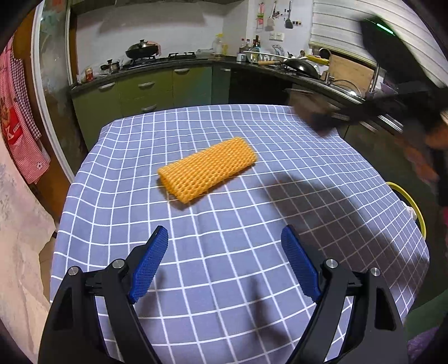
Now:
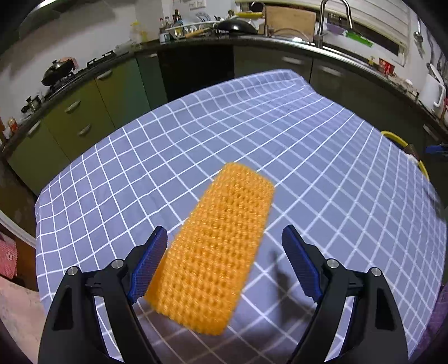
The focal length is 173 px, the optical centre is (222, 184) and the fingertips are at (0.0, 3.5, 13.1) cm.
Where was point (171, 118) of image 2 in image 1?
[219, 113]
